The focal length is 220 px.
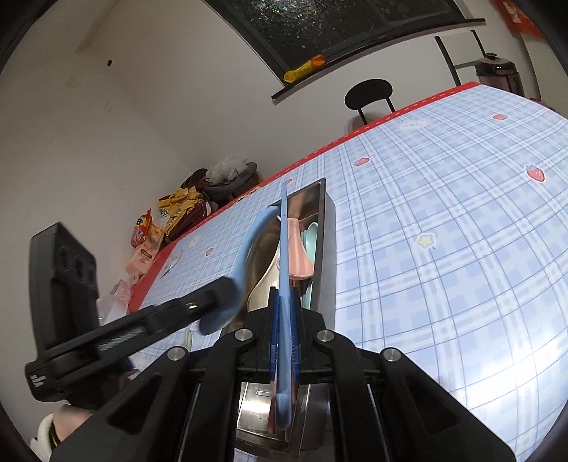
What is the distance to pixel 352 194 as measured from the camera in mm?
279

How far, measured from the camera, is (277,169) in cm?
129.5

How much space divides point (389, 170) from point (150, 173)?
4.193 ft

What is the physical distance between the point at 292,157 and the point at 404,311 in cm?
121.8

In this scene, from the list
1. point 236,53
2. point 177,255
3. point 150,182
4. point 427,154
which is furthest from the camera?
point 150,182

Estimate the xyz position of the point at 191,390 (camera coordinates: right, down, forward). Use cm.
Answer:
(-3.3, 5.6, 6.0)

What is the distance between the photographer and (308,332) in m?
0.084

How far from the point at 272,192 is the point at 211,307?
369 mm

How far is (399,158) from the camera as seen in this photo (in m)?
0.266

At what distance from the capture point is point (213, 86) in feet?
3.295

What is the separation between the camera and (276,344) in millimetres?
78

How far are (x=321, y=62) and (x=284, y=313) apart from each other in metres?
1.191

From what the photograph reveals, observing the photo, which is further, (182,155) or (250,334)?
(182,155)

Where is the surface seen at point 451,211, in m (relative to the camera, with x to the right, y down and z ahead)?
(0.156, -0.023, 0.156)

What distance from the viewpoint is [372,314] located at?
0.149m

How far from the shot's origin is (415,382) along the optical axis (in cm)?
4.9

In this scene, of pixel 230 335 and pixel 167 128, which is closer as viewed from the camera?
pixel 230 335

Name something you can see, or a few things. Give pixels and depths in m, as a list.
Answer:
- tray [325, 227]: 0.202 m
